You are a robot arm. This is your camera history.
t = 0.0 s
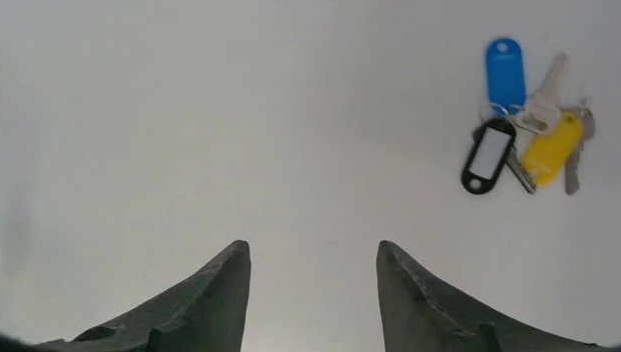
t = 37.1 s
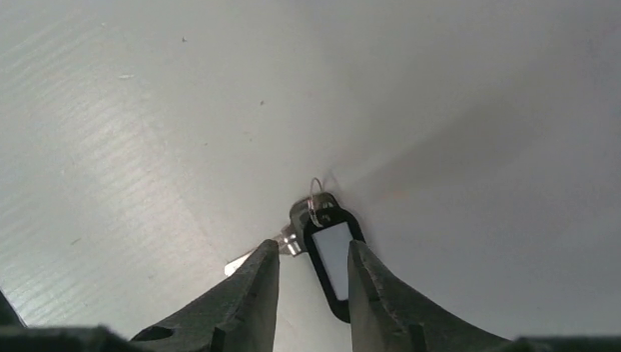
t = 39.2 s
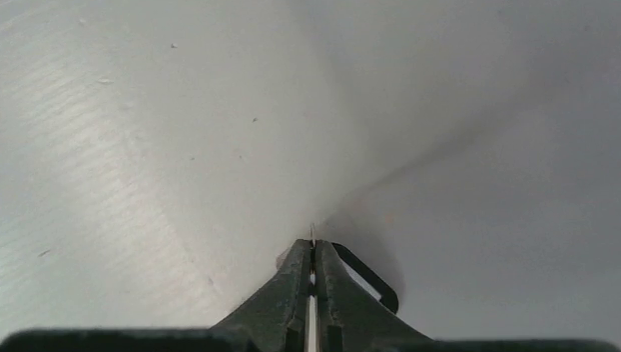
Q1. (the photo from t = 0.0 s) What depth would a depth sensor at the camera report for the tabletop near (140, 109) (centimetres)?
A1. About 30.2 centimeters from the camera.

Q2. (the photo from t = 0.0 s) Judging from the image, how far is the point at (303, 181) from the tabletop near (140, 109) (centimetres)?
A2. Close to 12.5 centimeters.

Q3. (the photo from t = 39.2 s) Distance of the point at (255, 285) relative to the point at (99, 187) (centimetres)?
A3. roughly 6.8 centimeters

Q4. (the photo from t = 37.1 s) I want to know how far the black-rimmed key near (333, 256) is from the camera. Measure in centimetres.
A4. I'd say 16.7 centimeters.

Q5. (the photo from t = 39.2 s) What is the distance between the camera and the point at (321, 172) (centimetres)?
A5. That's 16.1 centimeters.

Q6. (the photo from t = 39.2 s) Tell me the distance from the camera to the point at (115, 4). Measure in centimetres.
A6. Around 15.0 centimeters.

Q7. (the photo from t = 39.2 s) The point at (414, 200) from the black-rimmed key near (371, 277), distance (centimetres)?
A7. That's roughly 3.5 centimeters.

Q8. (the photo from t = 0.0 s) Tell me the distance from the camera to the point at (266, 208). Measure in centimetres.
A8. Somewhere near 28.6 centimeters.

